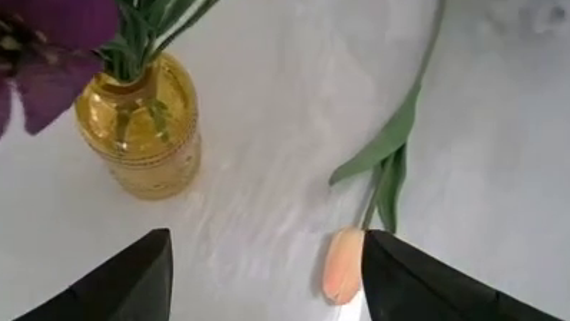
Estimate the real-world distance between point [32, 194] and point [58, 230].
roughly 0.03m
What is the direct line distance between point [269, 168] and point [351, 265]?
It's about 0.09m.
Quick check: how far is point [219, 248] from point [547, 251]?
0.22m or so.
Do you think point [351, 265] or point [547, 251] is closer to the camera?
Going with point [351, 265].
Point [32, 194] vs point [22, 17], which is nearer the lens?
Point [22, 17].
I want to know how far point [269, 168] is from the camera.
Looks like 0.32m.
